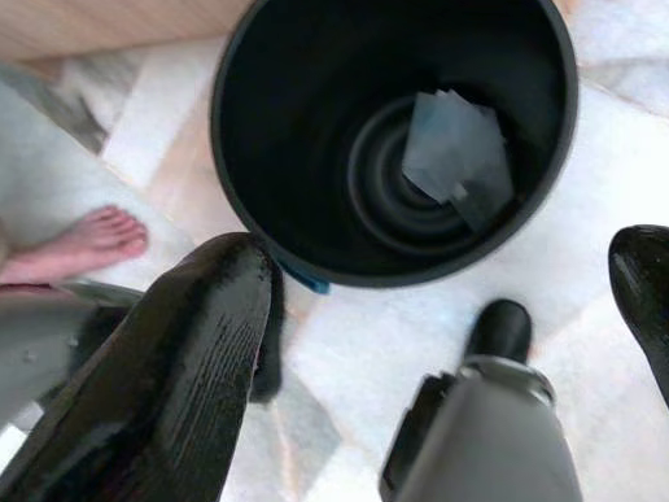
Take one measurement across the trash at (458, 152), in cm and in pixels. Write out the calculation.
Actual size ≈ 12.8 cm
Opposite edges: (428, 195), (491, 109)
Size in pixels = √((491 - 428)² + (195 - 109)²) = 107 px
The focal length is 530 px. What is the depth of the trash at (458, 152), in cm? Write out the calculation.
Depth = focal length × actual size / size in pixels = 530 × 12.8 / 107 = 63.4 cm
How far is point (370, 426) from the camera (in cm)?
65.0
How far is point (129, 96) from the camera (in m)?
0.81
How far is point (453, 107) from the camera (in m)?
0.64
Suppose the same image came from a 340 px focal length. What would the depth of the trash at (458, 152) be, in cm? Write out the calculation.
Depth = focal length × actual size / size in pixels = 340 × 12.8 / 107 = 40.7 cm
